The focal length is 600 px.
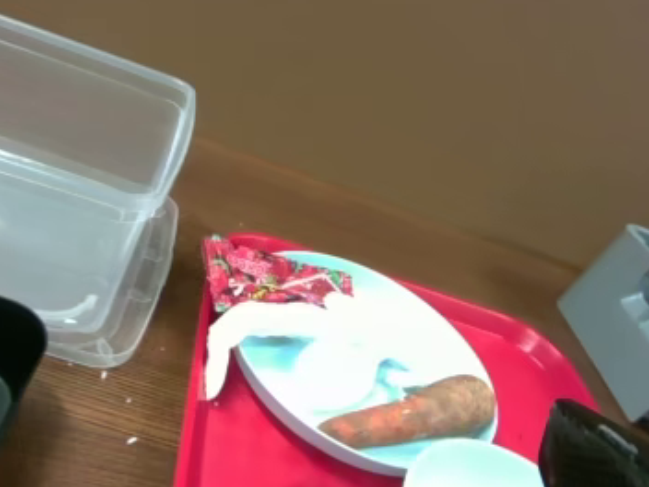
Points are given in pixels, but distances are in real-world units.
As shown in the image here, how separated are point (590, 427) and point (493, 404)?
0.306 metres

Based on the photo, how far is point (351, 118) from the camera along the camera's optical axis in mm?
605

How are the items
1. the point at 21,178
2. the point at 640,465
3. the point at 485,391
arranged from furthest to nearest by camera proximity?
the point at 485,391, the point at 21,178, the point at 640,465

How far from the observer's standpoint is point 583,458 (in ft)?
0.293

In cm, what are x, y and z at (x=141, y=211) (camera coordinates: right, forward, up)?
(-8.9, 28.2, 1.6)

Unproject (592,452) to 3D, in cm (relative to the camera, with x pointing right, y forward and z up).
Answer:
(3.6, 8.7, -2.8)

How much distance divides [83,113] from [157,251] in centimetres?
11.2

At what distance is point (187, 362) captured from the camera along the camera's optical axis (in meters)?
0.341

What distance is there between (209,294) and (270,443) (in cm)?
10.7

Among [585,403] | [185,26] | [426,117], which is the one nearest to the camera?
[585,403]

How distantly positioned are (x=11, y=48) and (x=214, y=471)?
295 millimetres

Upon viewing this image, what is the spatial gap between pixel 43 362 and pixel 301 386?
5.77 inches

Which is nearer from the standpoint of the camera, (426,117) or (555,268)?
(426,117)

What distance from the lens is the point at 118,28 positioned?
53.5 cm

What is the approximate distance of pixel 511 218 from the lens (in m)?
0.686

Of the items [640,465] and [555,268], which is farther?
[555,268]

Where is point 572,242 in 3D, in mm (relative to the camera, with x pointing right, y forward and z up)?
(276, 710, 2)

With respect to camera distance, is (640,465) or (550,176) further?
(550,176)

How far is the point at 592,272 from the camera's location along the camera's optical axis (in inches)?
23.35

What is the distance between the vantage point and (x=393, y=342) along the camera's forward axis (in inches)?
17.09

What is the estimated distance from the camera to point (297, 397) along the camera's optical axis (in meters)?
0.348

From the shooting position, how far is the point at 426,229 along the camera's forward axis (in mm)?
641

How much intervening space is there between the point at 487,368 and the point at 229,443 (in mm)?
235
